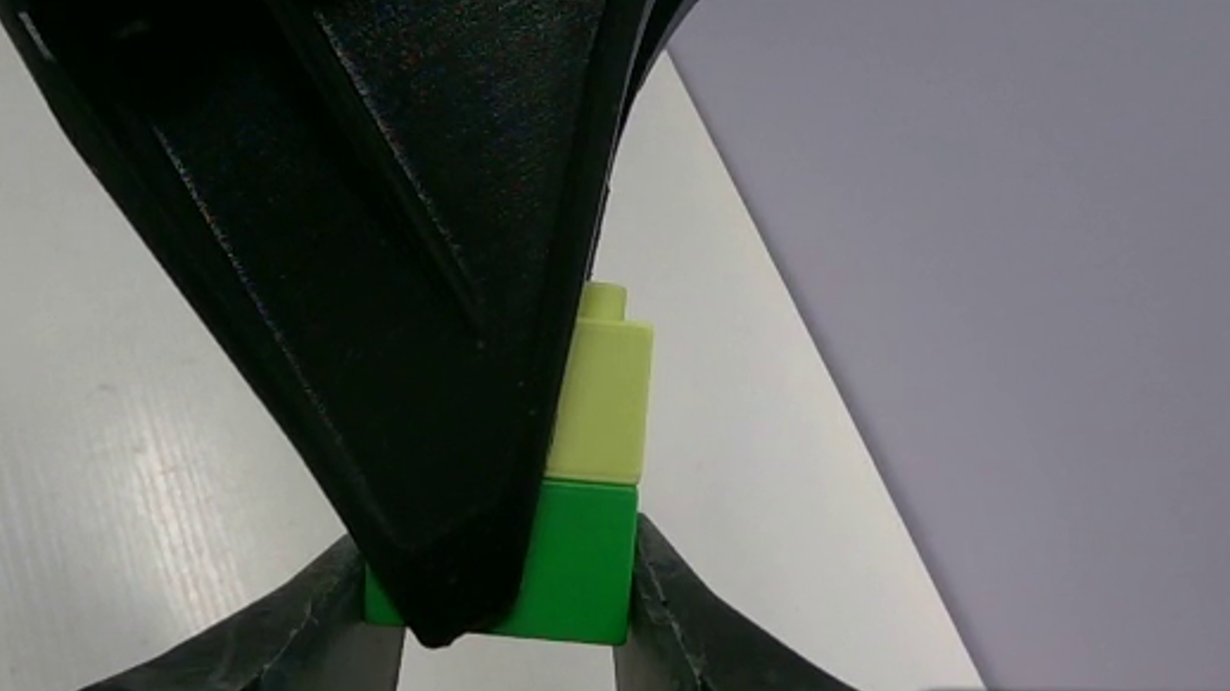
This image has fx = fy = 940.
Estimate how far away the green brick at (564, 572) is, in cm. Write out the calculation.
Actual size ≈ 1.9 cm
Opposite edges: (558, 638), (574, 483)
Size in the image = √((574 - 558)² + (638 - 483)²) = 156 px
Distance from the camera = focal length · actual size / size in the image = 940 · 1.9 / 156 = 11.4 cm
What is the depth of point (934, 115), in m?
0.527
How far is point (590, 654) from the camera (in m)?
0.458
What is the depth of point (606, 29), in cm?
8.9
